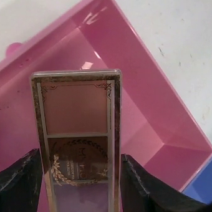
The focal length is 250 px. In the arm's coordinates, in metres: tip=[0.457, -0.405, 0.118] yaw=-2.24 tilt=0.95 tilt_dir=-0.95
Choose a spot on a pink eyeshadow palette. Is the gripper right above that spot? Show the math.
Pink eyeshadow palette: pixel (77, 122)
Where the gripper would land: (81, 157)
Offset right in the picture ≈ -0.008 m
Offset up in the picture ≈ 0.020 m
Picture right, in the arm's axes = (cos(yaw), sin(yaw)) = (cos(-2.24), sin(-2.24)) = (-0.620, -0.784)
Picture up, in the arm's axes = (-sin(yaw), cos(yaw)) = (0.784, -0.620)
Move = offset right × picture right + offset up × picture up = -0.008 × (-0.620, -0.784) + 0.020 × (0.784, -0.620) = (0.021, -0.006) m
Target = tip + move = (0.457, -0.405) + (0.021, -0.006) = (0.478, -0.411) m
Length of the move = √(0.021² + (-0.006)²) = 0.022 m
Lined up (within 0.02 m)? 0.022 ≥ 0.02, so no
